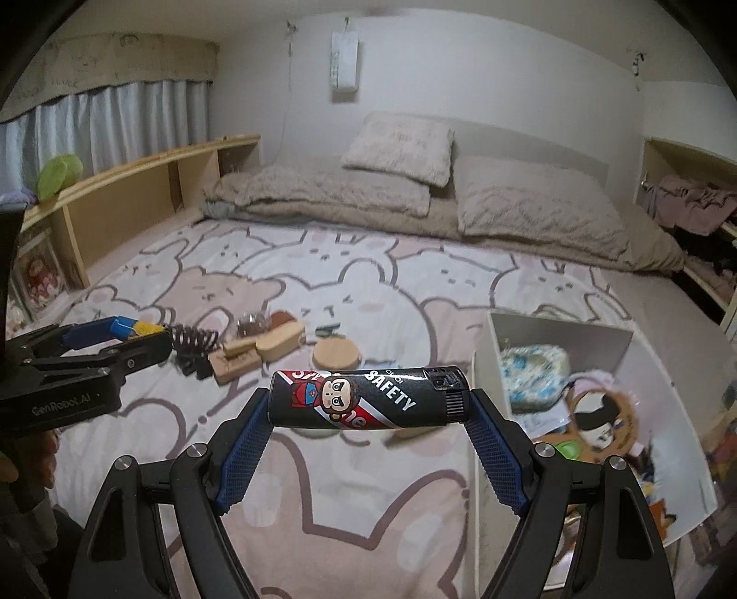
Which is farther from the spot the photo was taken from, the black lighter at pixel (x=403, y=398) or the round wooden disc at pixel (x=334, y=354)?
The round wooden disc.
What does the black lighter at pixel (x=403, y=398) measure across? Round it.
1 in.
What's the spatial distance between the round wooden disc at pixel (x=334, y=354) and the black lighter at pixel (x=403, y=398)? Round it.
12 in.
